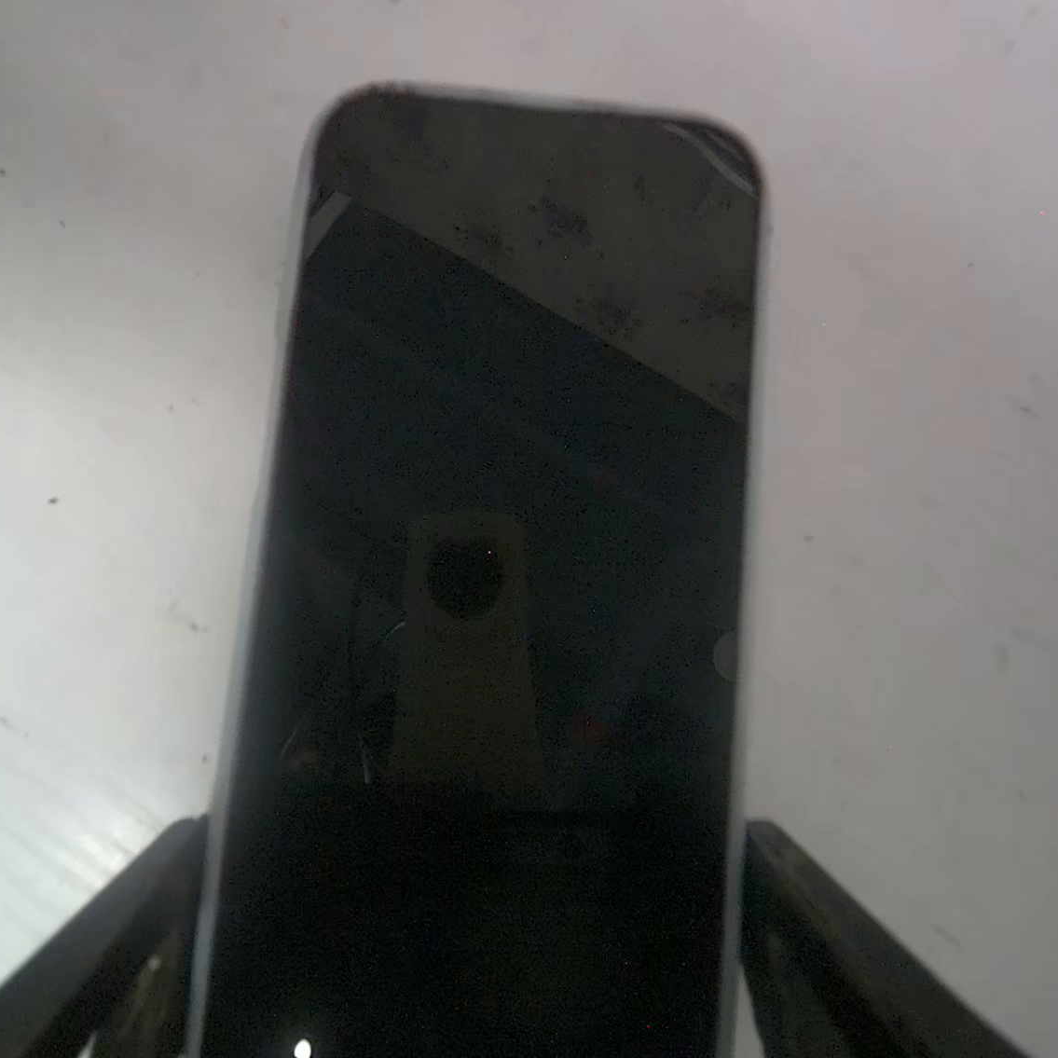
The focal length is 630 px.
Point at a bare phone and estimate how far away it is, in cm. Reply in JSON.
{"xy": [474, 858], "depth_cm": 8.8}
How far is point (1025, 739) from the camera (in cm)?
10.1
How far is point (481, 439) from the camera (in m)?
0.09
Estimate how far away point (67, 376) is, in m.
0.10
